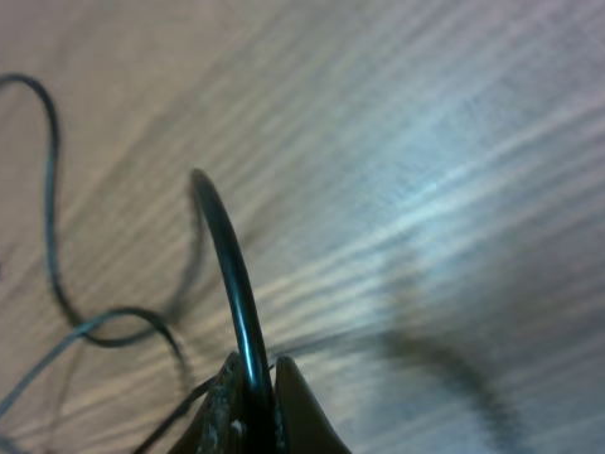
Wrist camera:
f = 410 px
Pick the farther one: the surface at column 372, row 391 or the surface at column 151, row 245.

The surface at column 151, row 245.

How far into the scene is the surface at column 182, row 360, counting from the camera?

22.8 centimeters.

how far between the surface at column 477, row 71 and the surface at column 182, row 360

20.6 centimeters.

